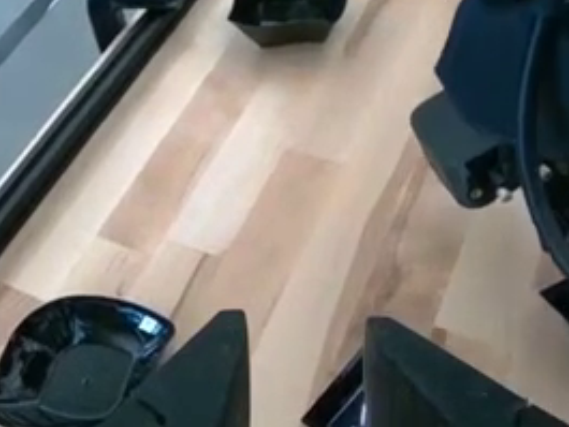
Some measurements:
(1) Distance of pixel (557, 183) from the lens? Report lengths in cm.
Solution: Around 33.0 cm.
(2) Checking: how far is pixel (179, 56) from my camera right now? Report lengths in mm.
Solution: Pixel (179, 56) sits about 550 mm away.
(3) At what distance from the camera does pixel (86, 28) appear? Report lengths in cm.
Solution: Estimated at 195.2 cm.
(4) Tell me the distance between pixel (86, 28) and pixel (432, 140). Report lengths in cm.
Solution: Close to 182.4 cm.
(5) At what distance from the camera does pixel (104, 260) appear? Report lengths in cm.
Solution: Somewhere near 43.9 cm.
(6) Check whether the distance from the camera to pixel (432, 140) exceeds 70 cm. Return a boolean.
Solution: False
